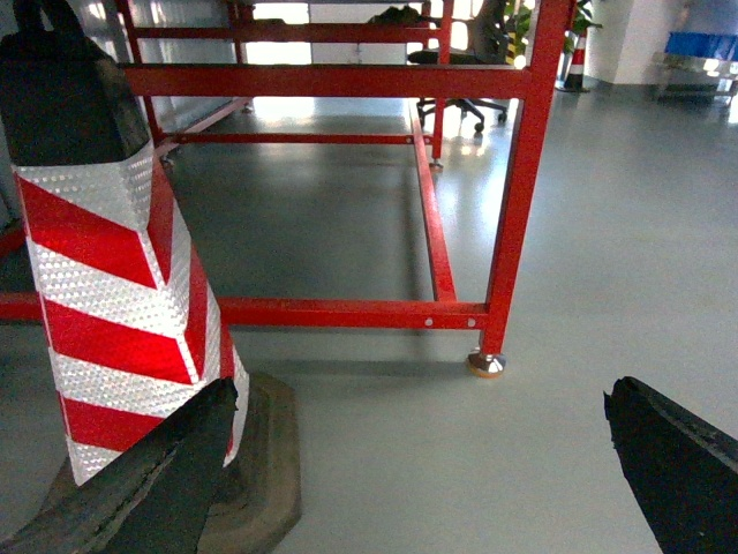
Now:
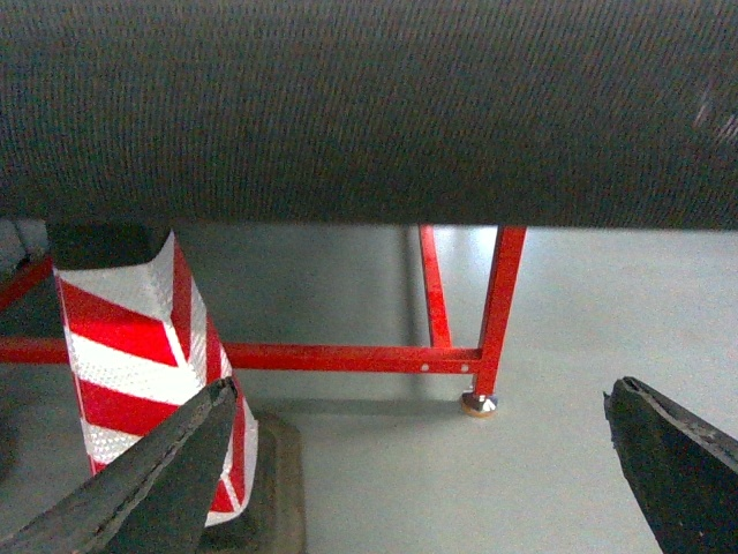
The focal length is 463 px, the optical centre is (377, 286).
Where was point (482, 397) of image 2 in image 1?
[489, 357]
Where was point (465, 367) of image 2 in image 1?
[471, 322]
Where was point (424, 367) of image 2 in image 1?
[428, 322]
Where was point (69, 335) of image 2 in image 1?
[33, 247]
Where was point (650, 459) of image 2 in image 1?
on the gripper
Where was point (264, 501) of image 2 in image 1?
[255, 456]
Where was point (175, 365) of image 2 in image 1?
[153, 286]
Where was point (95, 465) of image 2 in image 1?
[65, 405]
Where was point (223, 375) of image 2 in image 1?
[209, 312]
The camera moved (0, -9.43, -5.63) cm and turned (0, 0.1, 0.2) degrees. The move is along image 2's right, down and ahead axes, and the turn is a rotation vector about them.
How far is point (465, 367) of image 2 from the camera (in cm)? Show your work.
In image 1: (471, 322)
Lens distortion: small
Without the rotation = (471, 322) rotated by (0, -0.1, -0.2) degrees = (470, 322)
Shift in y = 322 - 367 = -45 px
Pixels from centre = 322 - 286 = 36 px
Depth = (focal length * move down - pixels from centre * move ahead) / shift = (463 * (-9.43) - 36 * (-5.63)) / (-45) = (-4366.09 - (-202.68)) / (-45) = -4163.41 / (-45) = 92.5 cm
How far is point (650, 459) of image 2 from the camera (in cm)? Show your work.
In image 1: it moves with the camera, so can't triangulate
Depth by eye: about 8.7 cm
